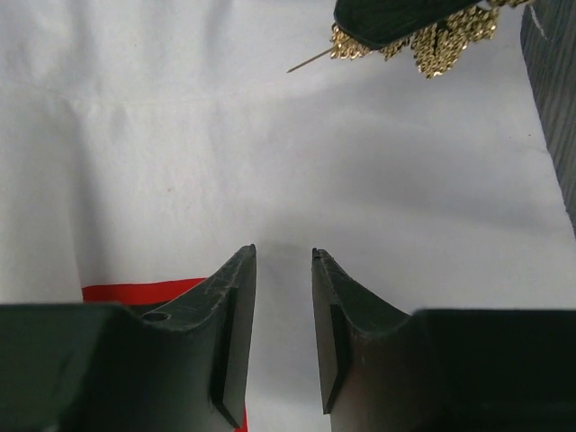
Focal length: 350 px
Is the brooch at (441, 36) less than 21 cm away from the gripper tips or not? Yes or no?
yes

